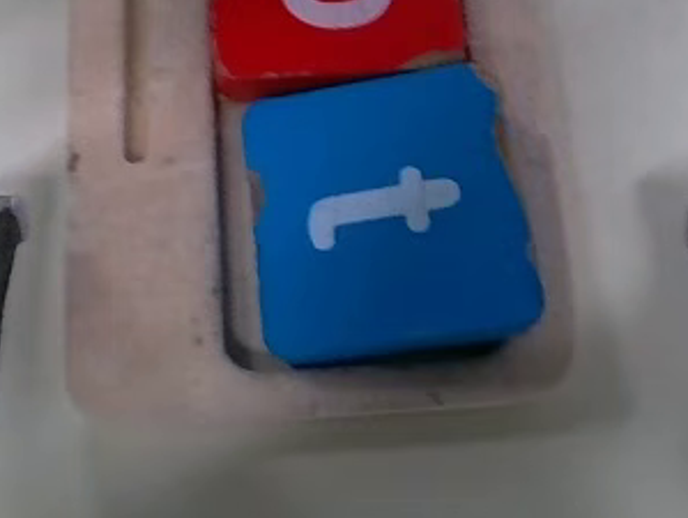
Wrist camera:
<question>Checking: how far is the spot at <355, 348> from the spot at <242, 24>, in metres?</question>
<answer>Best guess: 0.041 m.</answer>
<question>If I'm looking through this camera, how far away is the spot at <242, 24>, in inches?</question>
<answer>The depth is 4.2 in.</answer>
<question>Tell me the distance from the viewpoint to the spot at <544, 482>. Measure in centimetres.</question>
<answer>Close to 10.6 cm.</answer>
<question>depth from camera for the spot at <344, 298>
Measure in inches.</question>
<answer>Approximately 3.9 in.</answer>
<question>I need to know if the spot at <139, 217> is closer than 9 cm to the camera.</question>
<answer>no</answer>
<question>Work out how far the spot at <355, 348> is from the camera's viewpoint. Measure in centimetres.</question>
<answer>Somewhere near 10.0 cm.</answer>
